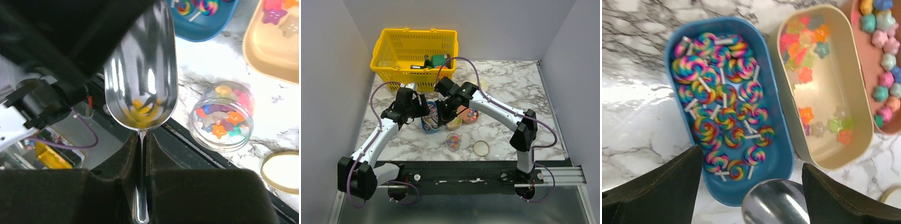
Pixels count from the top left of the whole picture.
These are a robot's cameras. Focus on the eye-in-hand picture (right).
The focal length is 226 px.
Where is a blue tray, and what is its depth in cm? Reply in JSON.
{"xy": [777, 131], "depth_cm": 27.0}
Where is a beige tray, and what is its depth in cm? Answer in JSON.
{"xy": [830, 149], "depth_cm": 31.9}
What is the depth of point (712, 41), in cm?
22.3
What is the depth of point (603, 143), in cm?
22.8
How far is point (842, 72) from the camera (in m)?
0.305
